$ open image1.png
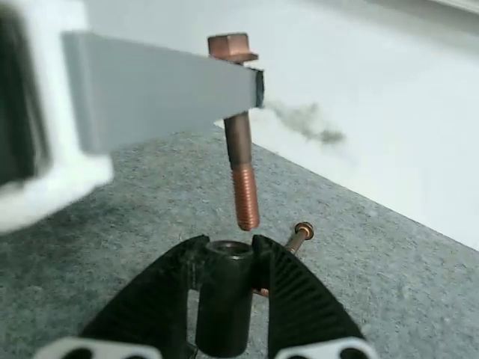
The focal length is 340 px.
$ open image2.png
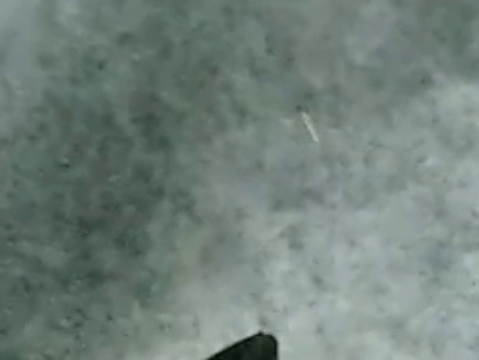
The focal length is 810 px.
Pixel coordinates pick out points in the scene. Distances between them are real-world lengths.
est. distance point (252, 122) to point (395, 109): 2.9 cm
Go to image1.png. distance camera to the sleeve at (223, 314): 11.4 cm
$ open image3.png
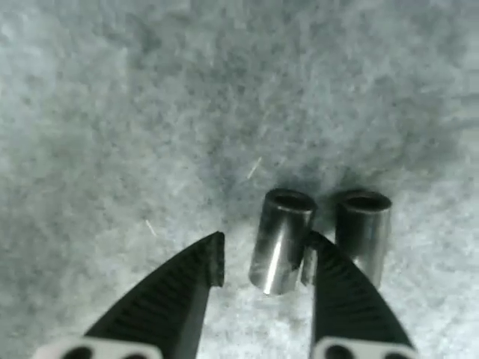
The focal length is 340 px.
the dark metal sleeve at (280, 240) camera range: 11.0 cm
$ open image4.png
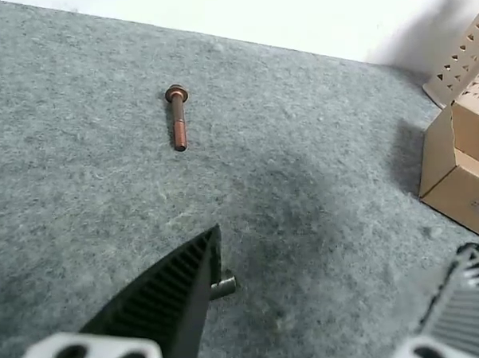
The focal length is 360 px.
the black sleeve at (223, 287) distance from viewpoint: 22.0 cm
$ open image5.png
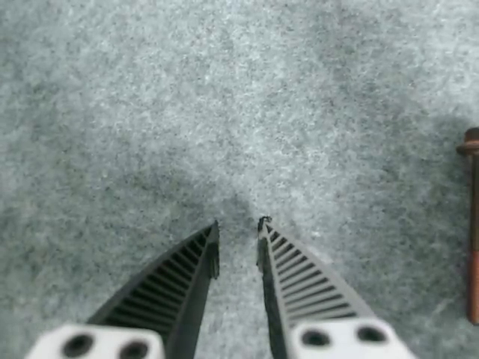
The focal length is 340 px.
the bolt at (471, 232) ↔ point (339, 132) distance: 6.4 cm
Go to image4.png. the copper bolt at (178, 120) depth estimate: 31.0 cm
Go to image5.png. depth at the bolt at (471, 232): 13.2 cm
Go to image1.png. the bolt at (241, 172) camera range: 13.6 cm
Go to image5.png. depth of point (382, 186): 13.5 cm
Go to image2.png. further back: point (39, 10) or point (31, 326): Point (31, 326)
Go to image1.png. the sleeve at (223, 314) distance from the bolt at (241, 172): 5.3 cm
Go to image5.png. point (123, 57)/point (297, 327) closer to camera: Point (297, 327)
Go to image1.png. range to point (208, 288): 11.4 cm
